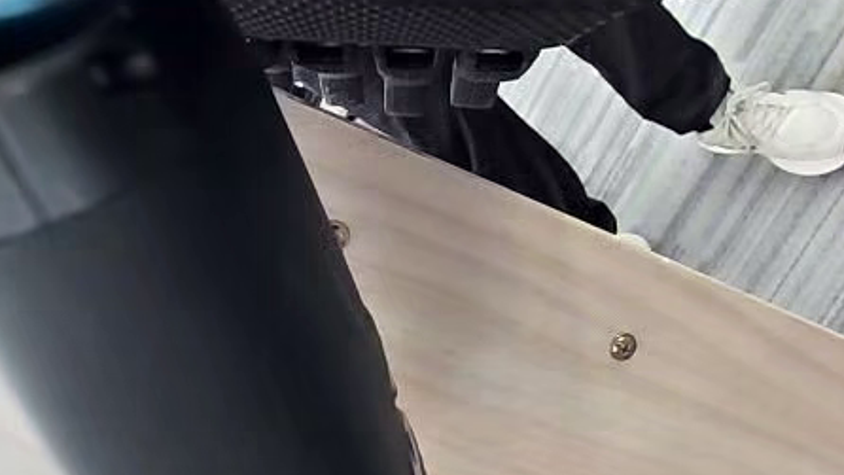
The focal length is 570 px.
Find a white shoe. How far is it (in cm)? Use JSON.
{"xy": [797, 123], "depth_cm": 87.2}
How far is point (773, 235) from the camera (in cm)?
88.5
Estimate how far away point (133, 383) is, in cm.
5.5
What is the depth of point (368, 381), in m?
0.074
